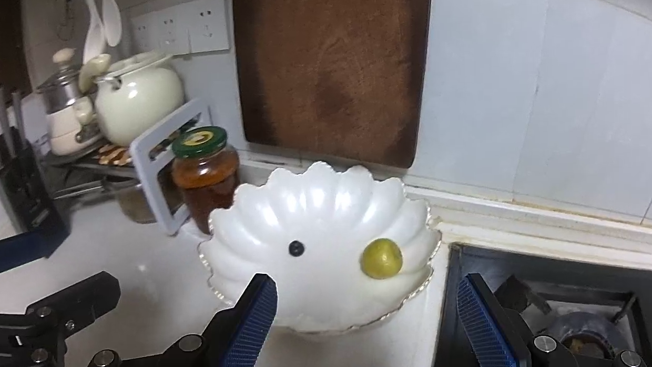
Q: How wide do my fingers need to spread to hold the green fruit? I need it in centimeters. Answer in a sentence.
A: To fit around the green fruit, the fingers should spread 5.0 cm.
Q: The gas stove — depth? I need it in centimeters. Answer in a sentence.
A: In camera coordinates, the gas stove has a depth of 25.8 cm.
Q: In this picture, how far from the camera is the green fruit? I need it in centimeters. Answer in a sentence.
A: The z-distance from the camera to the green fruit is 36.3 cm.
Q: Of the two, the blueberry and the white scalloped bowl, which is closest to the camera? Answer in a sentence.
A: Of the blueberry and the white scalloped bowl, the shallower in depth is the blueberry.
